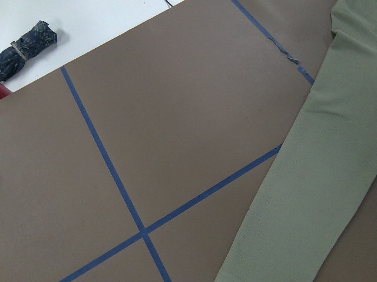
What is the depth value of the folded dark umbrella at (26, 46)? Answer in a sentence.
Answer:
Measured from the camera, the folded dark umbrella at (26, 46) is 72.8 cm away.
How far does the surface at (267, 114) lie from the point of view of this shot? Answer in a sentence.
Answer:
In this image, the depth of the surface at (267, 114) is roughly 49.9 cm.
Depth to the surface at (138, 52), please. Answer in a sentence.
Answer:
The distance between the camera and the surface at (138, 52) comes out to 58.5 cm.
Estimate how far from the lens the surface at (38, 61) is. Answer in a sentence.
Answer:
The surface at (38, 61) sits 73.7 cm from the camera.
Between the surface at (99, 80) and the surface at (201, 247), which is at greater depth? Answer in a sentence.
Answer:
Comparing the surface at (201, 247) and the surface at (99, 80), the more distant object is the surface at (99, 80).
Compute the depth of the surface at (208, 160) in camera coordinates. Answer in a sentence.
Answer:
The camera is separated from the surface at (208, 160) by 48.1 cm.
